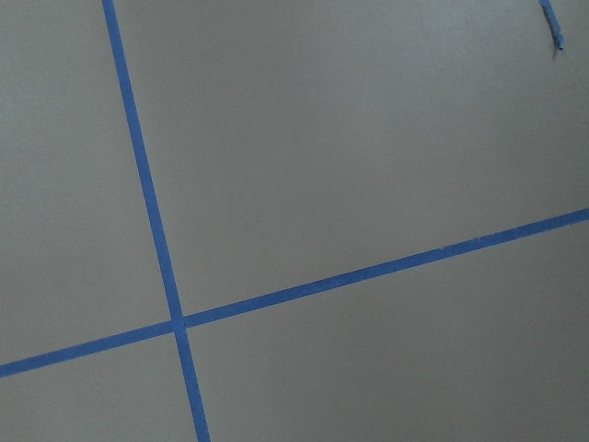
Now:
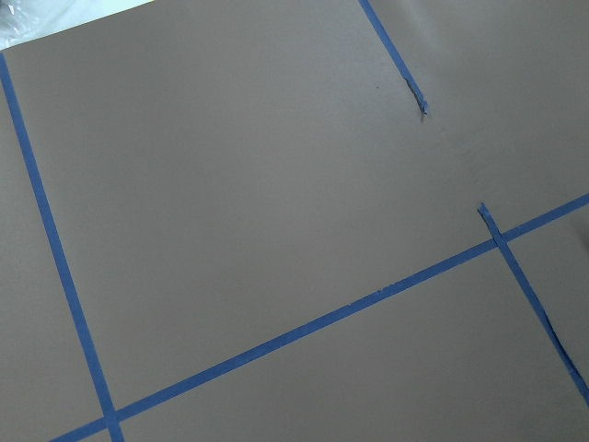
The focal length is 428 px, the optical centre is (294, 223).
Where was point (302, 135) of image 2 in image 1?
[415, 54]
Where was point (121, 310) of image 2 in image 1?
[199, 216]
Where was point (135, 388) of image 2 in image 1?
[205, 297]
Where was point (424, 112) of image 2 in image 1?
[559, 47]
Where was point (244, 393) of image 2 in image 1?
[316, 321]
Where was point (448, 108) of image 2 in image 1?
[587, 46]
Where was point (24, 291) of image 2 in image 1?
[100, 180]
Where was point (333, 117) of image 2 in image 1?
[453, 38]
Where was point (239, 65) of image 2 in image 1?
out of view
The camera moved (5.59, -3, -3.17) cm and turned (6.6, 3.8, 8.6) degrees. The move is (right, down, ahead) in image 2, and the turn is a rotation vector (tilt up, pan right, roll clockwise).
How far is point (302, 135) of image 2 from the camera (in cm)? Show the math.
Same point in image 1: (415, 54)
Lens distortion: small
With the camera's turn undone = (415, 54) rotated by (-6.6, -3.8, -8.6) degrees = (359, 97)
Disparity in x = 359 - 302 = 57 px
Pixels from centre = 359 - 294 = 65 px
Depth = (focal length * move right - pixels from centre * move ahead) / disparity = (428 * 5.59 - 65 * (-3.17)) / 57 = (2392.52 - (-206.05)) / 57 = 2598.57 / 57 = 45.6 cm
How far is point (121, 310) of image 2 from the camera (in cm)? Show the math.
Same point in image 1: (199, 216)
Lens distortion: small
With the camera's turn undone = (199, 216) rotated by (-6.6, -3.8, -8.6) degrees = (172, 282)
Disparity in x = 172 - 121 = 51 px
Pixels from centre = 172 - 294 = -122 px
Depth = (focal length * move right - pixels from centre * move ahead) / disparity = (428 * 5.59 - (-122) * (-3.17)) / 51 = (2392.52 - 386.74) / 51 = 2005.78 / 51 = 39.3 cm
